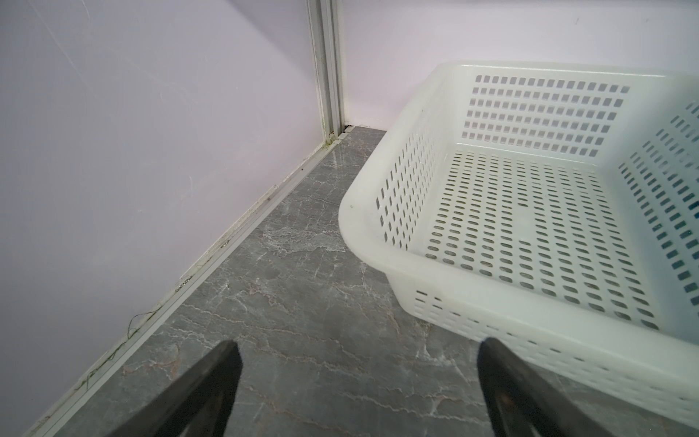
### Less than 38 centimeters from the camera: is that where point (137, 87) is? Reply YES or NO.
YES

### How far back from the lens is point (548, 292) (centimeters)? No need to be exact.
It's 20 centimeters away.

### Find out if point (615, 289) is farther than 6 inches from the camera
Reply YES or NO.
YES

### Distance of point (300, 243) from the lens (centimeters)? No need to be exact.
About 26 centimeters.

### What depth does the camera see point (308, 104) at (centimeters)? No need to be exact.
Somewhere near 42 centimeters.

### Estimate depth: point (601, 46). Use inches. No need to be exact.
12 inches.

